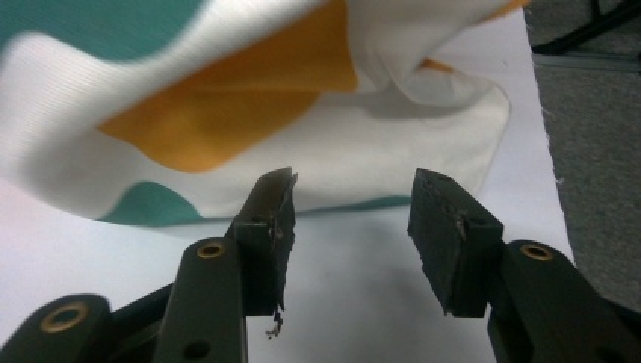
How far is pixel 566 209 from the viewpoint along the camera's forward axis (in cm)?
83.1

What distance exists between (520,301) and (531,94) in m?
0.176

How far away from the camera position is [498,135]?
0.171 meters

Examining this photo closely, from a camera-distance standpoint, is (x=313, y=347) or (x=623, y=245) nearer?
(x=313, y=347)

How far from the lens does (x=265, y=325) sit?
13.6cm

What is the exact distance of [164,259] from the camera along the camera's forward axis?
15.8 centimetres

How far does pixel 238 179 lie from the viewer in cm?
15.1

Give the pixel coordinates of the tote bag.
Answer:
(226, 97)

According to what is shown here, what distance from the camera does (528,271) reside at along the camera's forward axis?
62 millimetres

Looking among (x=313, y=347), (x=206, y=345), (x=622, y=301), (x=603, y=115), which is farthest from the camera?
(x=603, y=115)

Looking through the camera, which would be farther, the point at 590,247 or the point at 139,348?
the point at 590,247

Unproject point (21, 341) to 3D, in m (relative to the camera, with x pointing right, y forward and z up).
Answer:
(-0.045, 0.050, -0.024)

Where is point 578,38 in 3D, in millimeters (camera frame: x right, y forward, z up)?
(840, 1060, 463)

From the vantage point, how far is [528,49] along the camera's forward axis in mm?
217

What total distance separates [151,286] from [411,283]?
0.384 feet

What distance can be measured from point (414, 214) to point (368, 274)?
0.056m

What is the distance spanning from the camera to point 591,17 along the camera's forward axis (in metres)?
1.236

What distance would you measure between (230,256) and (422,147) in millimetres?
123
